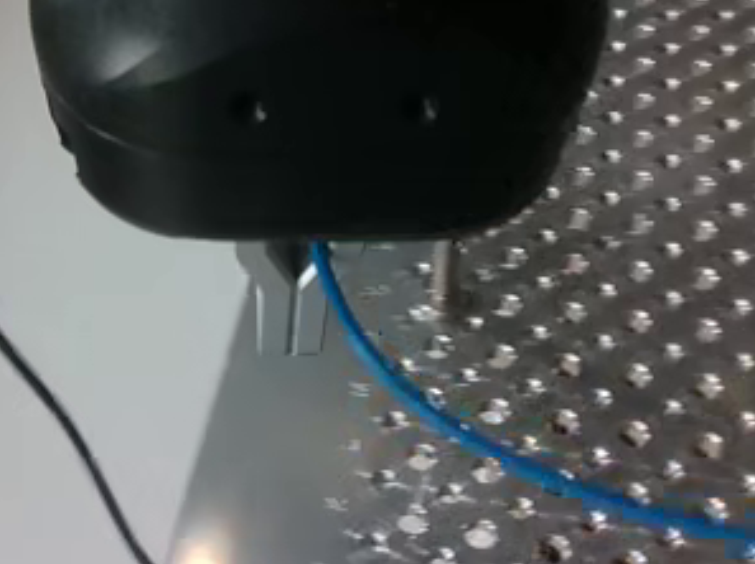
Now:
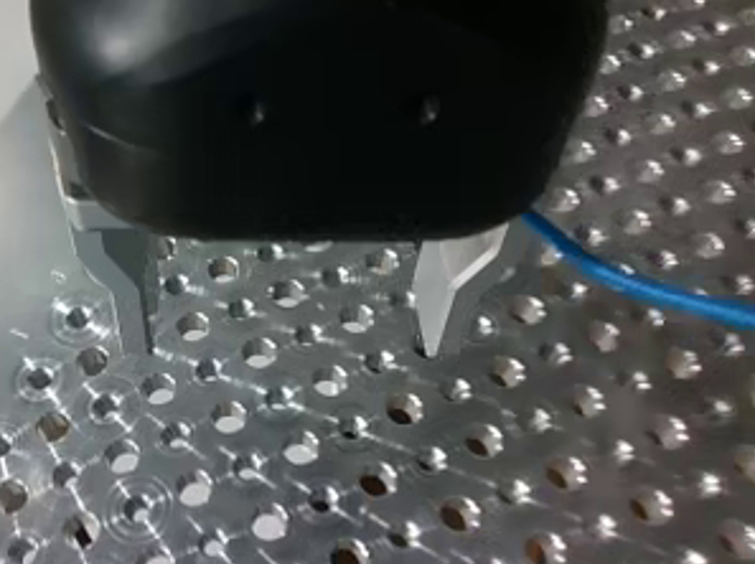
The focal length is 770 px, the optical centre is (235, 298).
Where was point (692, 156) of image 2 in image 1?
out of view
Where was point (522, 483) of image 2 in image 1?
out of view
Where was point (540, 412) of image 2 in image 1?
out of view
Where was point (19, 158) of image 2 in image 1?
[243, 446]
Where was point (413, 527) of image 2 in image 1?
out of view
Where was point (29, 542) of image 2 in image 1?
out of view
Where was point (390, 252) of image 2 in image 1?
[634, 487]
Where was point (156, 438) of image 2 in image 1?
out of view
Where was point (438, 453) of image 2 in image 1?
out of view
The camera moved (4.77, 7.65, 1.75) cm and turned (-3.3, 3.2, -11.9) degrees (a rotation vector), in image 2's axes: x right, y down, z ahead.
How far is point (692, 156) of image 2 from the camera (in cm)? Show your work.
Match in image 1: out of view, so can't triangulate
Depth by eye ≈ 23.2 cm
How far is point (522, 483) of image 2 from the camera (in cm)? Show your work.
Match in image 1: out of view, so can't triangulate
Depth by eye ≈ 18.7 cm
